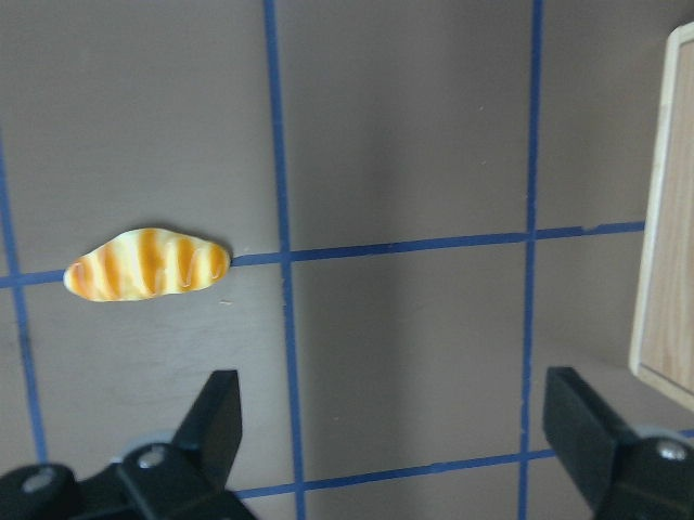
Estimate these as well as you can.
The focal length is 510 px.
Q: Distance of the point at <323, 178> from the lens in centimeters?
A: 46.5
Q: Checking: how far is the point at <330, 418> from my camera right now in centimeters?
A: 50.9
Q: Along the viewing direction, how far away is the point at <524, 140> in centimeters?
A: 47.9
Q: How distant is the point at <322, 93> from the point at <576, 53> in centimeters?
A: 23.8
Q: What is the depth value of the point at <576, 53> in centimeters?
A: 46.8
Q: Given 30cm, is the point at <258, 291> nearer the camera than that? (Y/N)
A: N
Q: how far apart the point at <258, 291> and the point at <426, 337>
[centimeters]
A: 17.1
